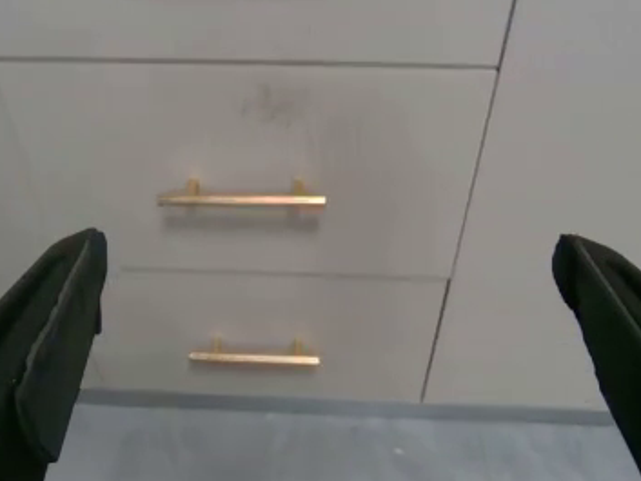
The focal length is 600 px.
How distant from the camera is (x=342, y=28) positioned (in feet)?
1.457

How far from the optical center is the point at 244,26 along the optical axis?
44.4 cm

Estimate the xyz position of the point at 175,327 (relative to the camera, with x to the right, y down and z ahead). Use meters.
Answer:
(-0.169, 0.102, 0.687)

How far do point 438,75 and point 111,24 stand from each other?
25.0 centimetres

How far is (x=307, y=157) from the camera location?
0.522 m

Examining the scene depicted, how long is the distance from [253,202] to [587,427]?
0.530 metres

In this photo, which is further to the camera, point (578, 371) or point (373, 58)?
point (578, 371)

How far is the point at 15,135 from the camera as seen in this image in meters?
0.514

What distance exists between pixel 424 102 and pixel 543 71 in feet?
0.298

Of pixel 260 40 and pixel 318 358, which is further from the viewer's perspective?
pixel 318 358

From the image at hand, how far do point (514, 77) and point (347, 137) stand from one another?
13.7 centimetres

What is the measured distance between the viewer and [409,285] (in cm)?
62.9

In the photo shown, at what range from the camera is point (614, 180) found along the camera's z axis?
0.535 m

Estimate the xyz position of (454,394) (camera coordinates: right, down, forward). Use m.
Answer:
(0.173, 0.200, 0.773)

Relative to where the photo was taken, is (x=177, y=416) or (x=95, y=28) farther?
(x=177, y=416)

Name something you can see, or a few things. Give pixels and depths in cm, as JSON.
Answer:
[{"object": "drawers", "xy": [240, 157], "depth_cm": 52.3}]

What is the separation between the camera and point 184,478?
2.282 feet

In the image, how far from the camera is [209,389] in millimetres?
782
